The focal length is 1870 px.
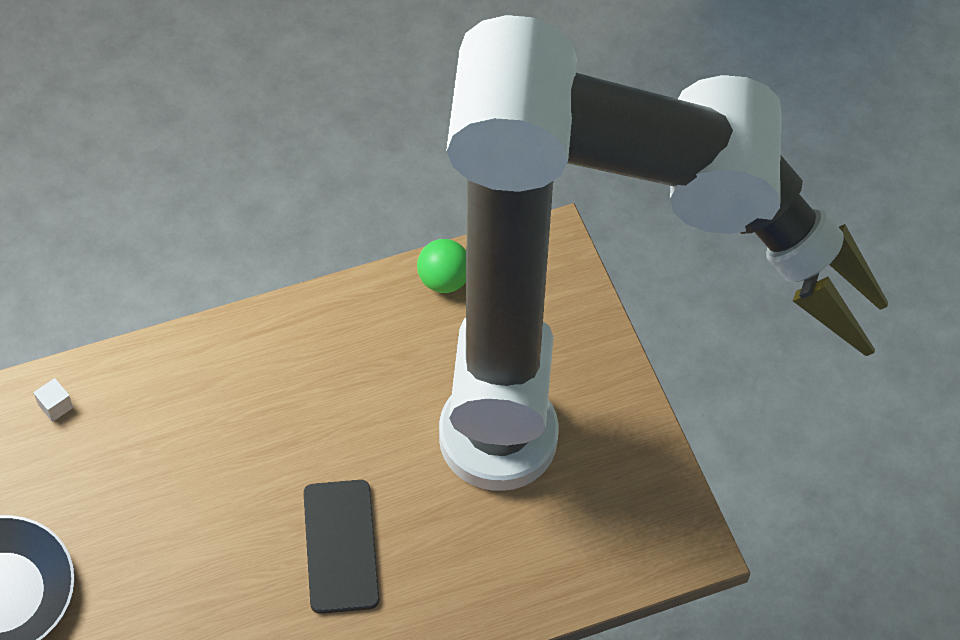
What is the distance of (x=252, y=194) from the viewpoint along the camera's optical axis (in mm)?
3373

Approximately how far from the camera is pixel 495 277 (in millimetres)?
1837

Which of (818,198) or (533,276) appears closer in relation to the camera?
(533,276)

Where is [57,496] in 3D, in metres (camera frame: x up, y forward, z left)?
(-0.204, 2.159, 0.489)

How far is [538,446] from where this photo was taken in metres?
2.166

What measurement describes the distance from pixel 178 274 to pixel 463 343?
1314 millimetres

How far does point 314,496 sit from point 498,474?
0.704ft

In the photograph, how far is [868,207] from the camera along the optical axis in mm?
3386

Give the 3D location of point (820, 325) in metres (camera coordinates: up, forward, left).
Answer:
(-0.010, 3.252, -0.594)

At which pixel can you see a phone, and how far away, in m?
[340,546], 2.124 m

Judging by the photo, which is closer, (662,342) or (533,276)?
(533,276)

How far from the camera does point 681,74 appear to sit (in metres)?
3.539

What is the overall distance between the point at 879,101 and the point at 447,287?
1.516m

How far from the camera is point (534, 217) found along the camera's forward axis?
1.759m

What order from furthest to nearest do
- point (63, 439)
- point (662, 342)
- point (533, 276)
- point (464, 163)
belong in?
point (662, 342), point (63, 439), point (533, 276), point (464, 163)

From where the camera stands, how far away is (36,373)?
2244 mm

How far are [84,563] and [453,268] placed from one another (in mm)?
557

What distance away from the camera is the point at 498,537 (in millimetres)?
2143
